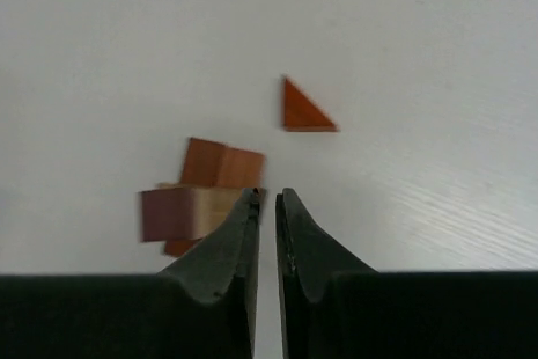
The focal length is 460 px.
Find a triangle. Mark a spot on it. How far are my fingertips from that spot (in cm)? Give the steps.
Where the fingertips would meet: at (266, 197), depth ≈ 14.9 cm
Triangle: at (302, 116), depth ≈ 34.5 cm
Ahead = object depth − fingertip depth = 34.5 − 14.9 = 19.6 cm
Right of the fingertips ≈ 2.4 cm
Down from the fingertips ≈ -3.0 cm
Distance = √(ahead² + right² + down²) = √(19.6² + 2.4² + (-3.0)²) = 20.0 cm
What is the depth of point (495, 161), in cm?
33.8
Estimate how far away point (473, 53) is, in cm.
35.3
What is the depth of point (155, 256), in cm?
37.7
